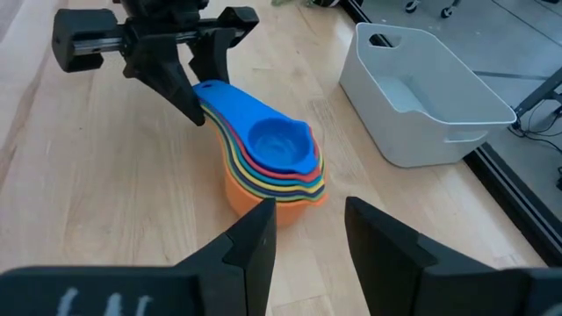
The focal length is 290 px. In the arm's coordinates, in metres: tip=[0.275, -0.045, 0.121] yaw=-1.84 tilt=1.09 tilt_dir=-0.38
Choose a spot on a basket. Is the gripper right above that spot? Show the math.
Basket: at (421, 88)
Spot straight below the gripper: (257, 302)
Error right in the picture ≈ 0.230 m
Error up in the picture ≈ 0.306 m
Picture right, in the arm's axes = (cos(yaw), sin(yaw)) = (cos(-1.84), sin(-1.84)) = (-0.266, -0.964)
Picture up, in the arm's axes = (-sin(yaw), cos(yaw)) = (0.964, -0.266)
Move = error right × picture right + error up × picture up = 0.230 × (-0.266, -0.964) + 0.306 × (0.964, -0.266) = (0.234, -0.303) m
New position = tip + move = (0.275, -0.045) + (0.234, -0.303) = (0.509, -0.348) m
Distance to move = √(0.234² + (-0.303)²) = 0.383 m
Lined up (within 0.02 m)? 0.383 ≥ 0.02, so no
